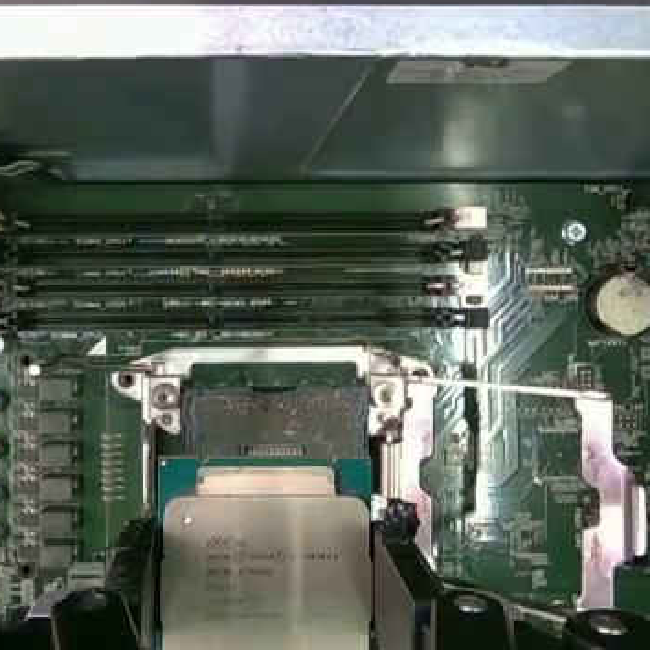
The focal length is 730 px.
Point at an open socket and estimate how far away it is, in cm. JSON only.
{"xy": [261, 412], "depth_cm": 23.3}
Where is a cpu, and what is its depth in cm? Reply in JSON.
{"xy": [267, 584], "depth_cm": 14.9}
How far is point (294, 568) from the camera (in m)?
0.149
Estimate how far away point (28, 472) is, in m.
0.233
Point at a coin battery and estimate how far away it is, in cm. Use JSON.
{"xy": [623, 302], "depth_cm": 23.3}
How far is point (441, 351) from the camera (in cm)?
23.7
